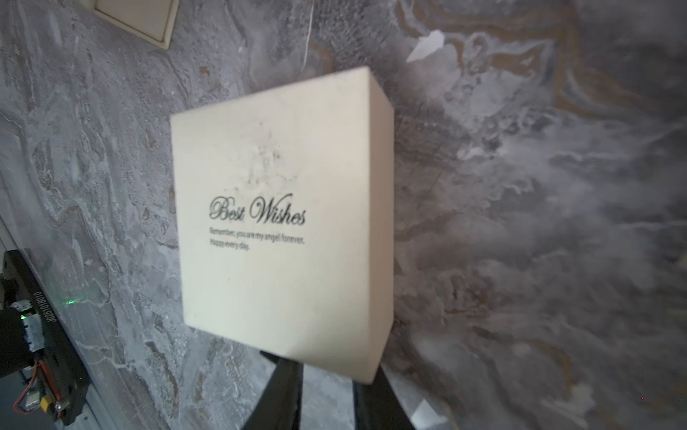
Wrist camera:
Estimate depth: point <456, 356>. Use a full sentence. From the lens, point <456, 356> is about 3.5 inches away.
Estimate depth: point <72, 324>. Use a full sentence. From the lens, point <72, 324> is about 9.4 inches away.
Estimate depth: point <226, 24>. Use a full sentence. From the lens, point <226, 24> is about 4.9 inches away.
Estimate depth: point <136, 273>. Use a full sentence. From the lens, point <136, 273> is about 7.1 inches away.
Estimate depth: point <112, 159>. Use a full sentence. From the lens, point <112, 159> is about 7.1 inches away.
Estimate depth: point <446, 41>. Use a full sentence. From the lens, point <446, 41> is about 3.3 inches away.
